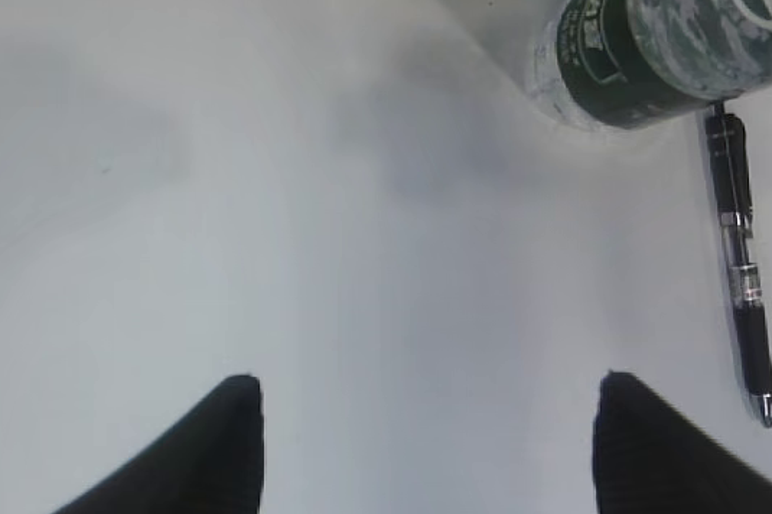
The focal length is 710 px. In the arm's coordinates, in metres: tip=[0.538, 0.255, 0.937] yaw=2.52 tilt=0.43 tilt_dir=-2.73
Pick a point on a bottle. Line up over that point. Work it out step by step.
Bottle: pixel (720, 7)
Where the gripper would land: (332, 316)
Gap right in the image ≈ 0.088 m
Gap up in the image ≈ 0.091 m
Image right, in the arm's axes = (cos(yaw), sin(yaw)) = (cos(2.52), sin(2.52)) = (-0.813, 0.582)
Image up, in the arm's axes = (-sin(yaw), cos(yaw)) = (-0.582, -0.813)
Move = gap right · image right + gap up · image up = 0.088 · (-0.813, 0.582) + 0.091 · (-0.582, -0.813) = (-0.125, -0.023) m
New position = tip + move = (0.538, 0.255) + (-0.125, -0.023) = (0.413, 0.232) m
Distance to move = √((-0.125)² + (-0.023)²) = 0.127 m
Lined up to begin with (within 0.02 m)? 0.127 ≥ 0.02, so no
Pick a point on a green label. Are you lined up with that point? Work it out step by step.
Green label: pixel (608, 77)
Where the gripper would land: (332, 316)
Gap right in the image ≈ 0.087 m
Gap up in the image ≈ 0.086 m
Image right, in the arm's axes = (cos(yaw), sin(yaw)) = (cos(2.52), sin(2.52)) = (-0.813, 0.582)
Image up, in the arm's axes = (-sin(yaw), cos(yaw)) = (-0.582, -0.813)
Move = gap right · image right + gap up · image up = 0.087 · (-0.813, 0.582) + 0.086 · (-0.582, -0.813) = (-0.121, -0.019) m
New position = tip + move = (0.538, 0.255) + (-0.121, -0.019) = (0.417, 0.236) m
Distance to move = √((-0.121)² + (-0.019)²) = 0.122 m
Lined up (within 0.02 m)? 0.122 ≥ 0.02, so no
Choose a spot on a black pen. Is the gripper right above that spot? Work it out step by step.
Black pen: pixel (726, 134)
Where the gripper would land: (332, 316)
Gap right in the image ≈ 0.167 m
Gap up in the image ≈ 0.076 m
Image right, in the arm's axes = (cos(yaw), sin(yaw)) = (cos(2.52), sin(2.52)) = (-0.813, 0.582)
Image up, in the arm's axes = (-sin(yaw), cos(yaw)) = (-0.582, -0.813)
Move = gap right · image right + gap up · image up = 0.167 · (-0.813, 0.582) + 0.076 · (-0.582, -0.813) = (-0.180, 0.035) m
New position = tip + move = (0.538, 0.255) + (-0.180, 0.035) = (0.358, 0.290) m
Distance to move = √((-0.180)² + 0.035²) = 0.183 m
Lined up (within 0.02 m)? 0.183 ≥ 0.02, so no
